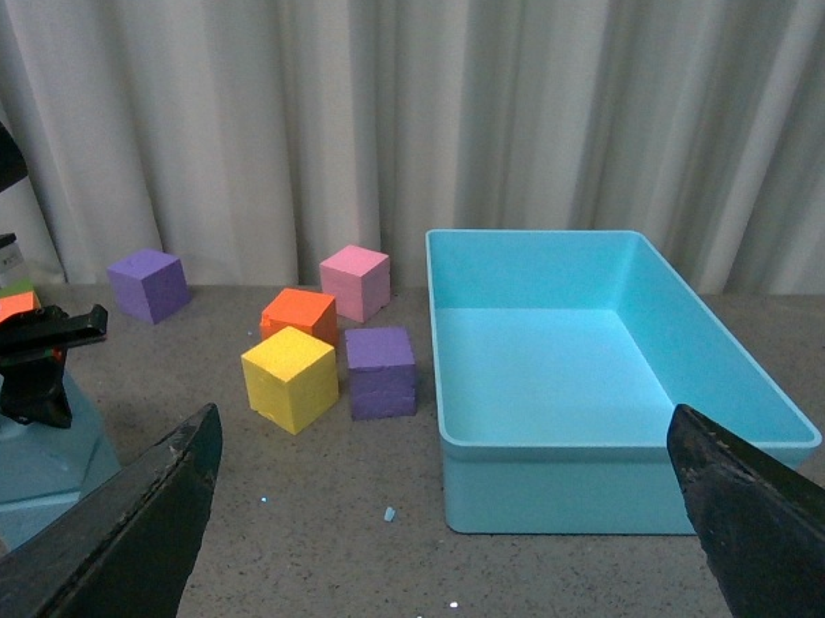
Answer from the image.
Q: i need the depth for the nicked blue block located at <11, 461>
Report lengths in inches. Reply in plain English.
A: Depth: 12.2 inches.
Q: How far do I need to slide sideways to line up with the nicked blue block located at <11, 461>? Report lengths in inches. Reply in plain English.
A: Roughly 8.9 inches to the left.
